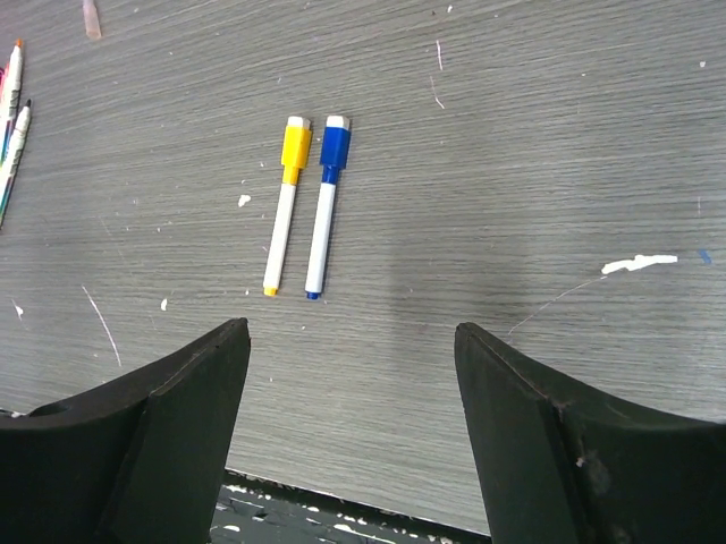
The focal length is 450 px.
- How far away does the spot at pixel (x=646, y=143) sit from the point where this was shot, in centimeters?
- Somewhere near 20.7 cm.
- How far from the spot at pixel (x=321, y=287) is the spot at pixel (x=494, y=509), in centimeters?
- Around 18.4 cm.
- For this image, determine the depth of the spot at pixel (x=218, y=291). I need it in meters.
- Somewhere near 0.316 m.
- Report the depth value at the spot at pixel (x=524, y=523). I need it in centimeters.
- 8.8 cm or so.
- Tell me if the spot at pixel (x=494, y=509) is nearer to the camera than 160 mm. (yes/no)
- Yes.
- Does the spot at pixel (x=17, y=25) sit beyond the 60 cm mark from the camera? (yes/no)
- No.
